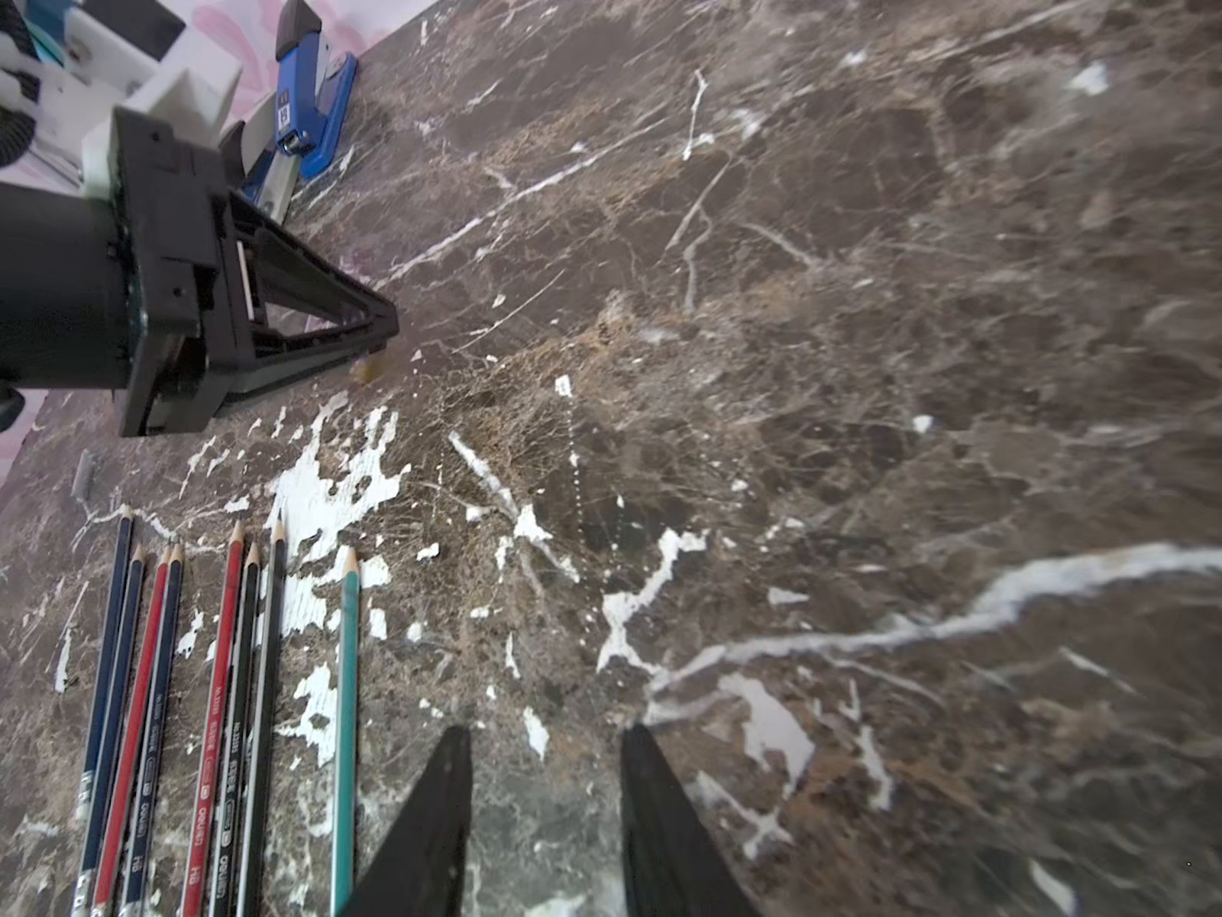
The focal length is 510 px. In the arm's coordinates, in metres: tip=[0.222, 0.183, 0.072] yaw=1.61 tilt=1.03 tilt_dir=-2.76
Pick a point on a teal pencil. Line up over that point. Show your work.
Teal pencil: at (346, 715)
Where the gripper would land: (655, 751)
Offset right in the picture: about -0.120 m
Offset up in the picture: about 0.010 m
Picture right, in the arm's axes = (cos(yaw), sin(yaw)) = (cos(1.61), sin(1.61)) = (-0.039, 0.999)
Picture up, in the arm's axes = (-sin(yaw), cos(yaw)) = (-0.999, -0.039)
Move = offset right * picture right + offset up * picture up = -0.120 * (-0.039, 0.999) + 0.010 * (-0.999, -0.039) = (-0.005, -0.120) m
Goal = tip + move = (0.222, 0.183) + (-0.005, -0.120) = (0.217, 0.063) m
Length of the move = sqrt((-0.005)^2 + (-0.120)^2) = 0.120 m
Lined up before moving (within 0.02 m)? 0.120 >= 0.02, so no
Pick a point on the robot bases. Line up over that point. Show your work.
Robot bases: at (95, 146)
Where the gripper would land: (655, 751)
Offset right in the picture: about -0.118 m
Offset up in the picture: about 0.153 m
Picture right, in the arm's axes = (cos(yaw), sin(yaw)) = (cos(1.61), sin(1.61)) = (-0.039, 0.999)
Picture up, in the arm's axes = (-sin(yaw), cos(yaw)) = (-0.999, -0.039)
Move = offset right * picture right + offset up * picture up = -0.118 * (-0.039, 0.999) + 0.153 * (-0.999, -0.039) = (-0.148, -0.124) m
Goal = tip + move = (0.222, 0.183) + (-0.148, -0.124) = (0.074, 0.059) m
Length of the move = sqrt((-0.148)^2 + (-0.124)^2) = 0.193 m
Lined up before moving (within 0.02 m)? 0.193 >= 0.02, so no
